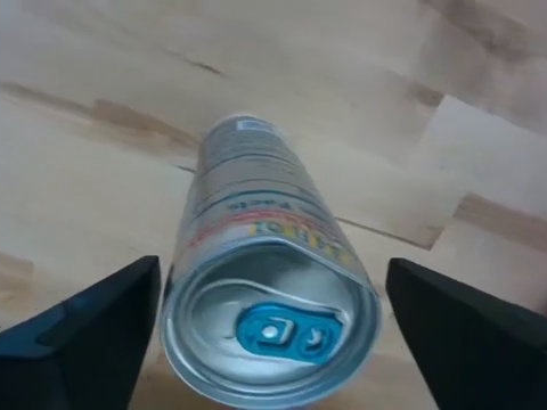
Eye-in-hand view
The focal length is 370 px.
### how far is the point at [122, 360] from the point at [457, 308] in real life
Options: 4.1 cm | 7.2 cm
7.2 cm

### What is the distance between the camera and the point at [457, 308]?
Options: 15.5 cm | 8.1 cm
8.1 cm

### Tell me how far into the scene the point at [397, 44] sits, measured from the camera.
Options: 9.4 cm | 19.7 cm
19.7 cm

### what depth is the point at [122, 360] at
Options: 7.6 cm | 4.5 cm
7.6 cm

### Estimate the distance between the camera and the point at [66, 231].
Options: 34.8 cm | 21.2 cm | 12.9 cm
21.2 cm

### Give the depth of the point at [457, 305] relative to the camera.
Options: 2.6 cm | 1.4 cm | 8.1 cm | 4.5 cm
8.1 cm

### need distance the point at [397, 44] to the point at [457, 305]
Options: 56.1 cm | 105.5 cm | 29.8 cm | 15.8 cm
15.8 cm

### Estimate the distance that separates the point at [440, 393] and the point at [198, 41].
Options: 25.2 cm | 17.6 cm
17.6 cm

